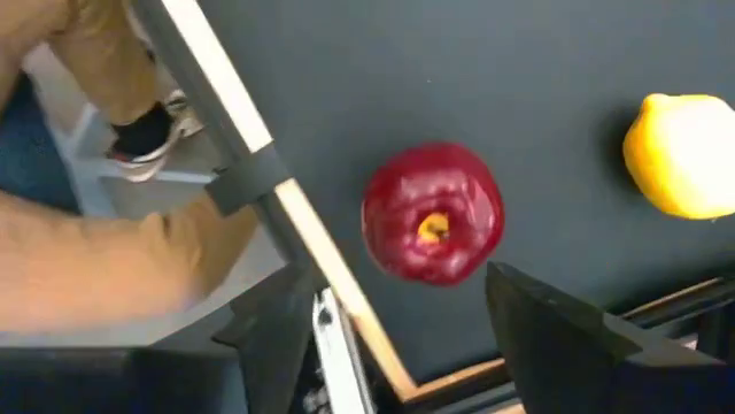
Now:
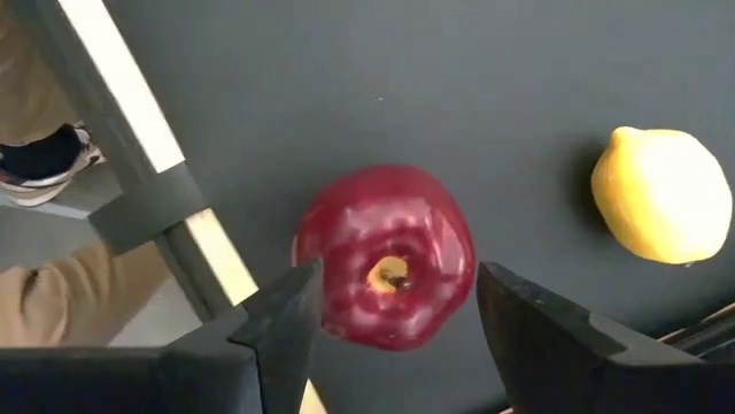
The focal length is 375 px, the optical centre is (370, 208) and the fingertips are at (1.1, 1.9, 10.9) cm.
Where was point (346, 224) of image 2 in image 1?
[401, 190]
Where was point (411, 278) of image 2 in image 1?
[451, 230]
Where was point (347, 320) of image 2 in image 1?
[403, 262]
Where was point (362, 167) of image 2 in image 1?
[414, 144]
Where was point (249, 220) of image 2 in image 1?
[325, 186]
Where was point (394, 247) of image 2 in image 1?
[438, 207]
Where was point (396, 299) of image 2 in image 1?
[440, 246]
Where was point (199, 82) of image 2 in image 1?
[279, 74]
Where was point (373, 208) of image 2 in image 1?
[422, 178]
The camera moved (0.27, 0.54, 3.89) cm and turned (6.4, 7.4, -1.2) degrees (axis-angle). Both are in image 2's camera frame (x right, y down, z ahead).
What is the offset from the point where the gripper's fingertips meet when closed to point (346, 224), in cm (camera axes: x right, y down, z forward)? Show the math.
In image 1: (401, 190)
Lens distortion: small
Corrected for the turn = (401, 190) rotated by (-6.4, -7.4, 1.2) degrees = (352, 232)
Parallax in y = 232 − 224 = 8 px, too small to triangulate
Depth ≈ 12.0 cm
Right of the camera = (x − centre x) × depth / focal length = (346 − 370) × 12.0 / 375 = -0.8 cm
Down from the camera = (y − centre y) × depth / focal length = (224 − 208) × 12.0 / 375 = 0.5 cm
From the fingertips = (right, down, depth) − fingertips = (-0.8, 0.5, 12.0) − (1.1, 1.9, 10.9) = (-1.9, -1.4, 1.1) cm
If I closed now, would that point be between the fingertips? maybe
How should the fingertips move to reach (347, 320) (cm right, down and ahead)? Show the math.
In image 1: (403, 262)
Lens distortion: small
Corrected for the turn = (403, 262) rotated by (-6.4, -7.4, 1.2) degrees = (353, 306)
Parallax in y = 306 − 320 = -14 px
Pixels from centre = 306 − 208 = 98 px
Depth = (focal length × move down − pixels from centre × move ahead) / parallax = (375 × 0.54 − 98 × 3.89) / (-14) = (202.5 − 381.22) / (-14) = -178.72 / (-14) = 12.8 cm
Right of the camera = (x − centre x) × depth / focal length = (347 − 370) × 12.8 / 375 = -0.8 cm
Down from the camera = (y − centre y) × depth / focal length = (320 − 208) × 12.8 / 375 = 3.8 cm
From the fingertips = (right, down, depth) − fingertips = (-0.8, 3.8, 12.8) − (1.1, 1.9, 10.9) = (-1.9, 1.9, 1.9) cm
If I closed now, would that point be between the fingertips? no
